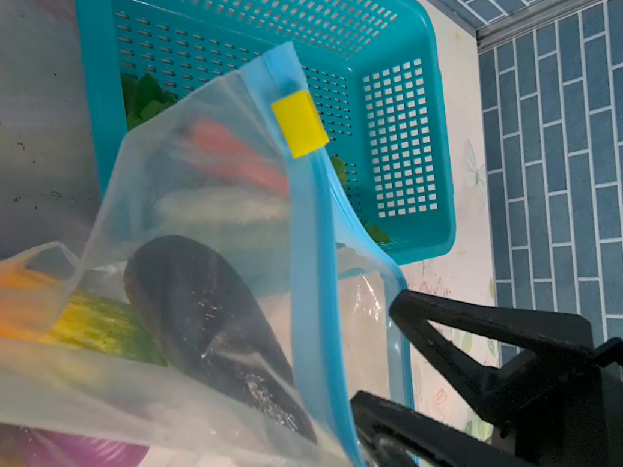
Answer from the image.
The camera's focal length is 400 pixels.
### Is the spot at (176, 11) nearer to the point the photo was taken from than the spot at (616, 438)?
No

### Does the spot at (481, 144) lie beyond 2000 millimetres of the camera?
No

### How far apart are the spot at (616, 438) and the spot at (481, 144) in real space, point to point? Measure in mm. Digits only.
710

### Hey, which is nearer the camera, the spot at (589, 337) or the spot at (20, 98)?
spot at (589, 337)

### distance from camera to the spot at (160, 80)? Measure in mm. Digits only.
362

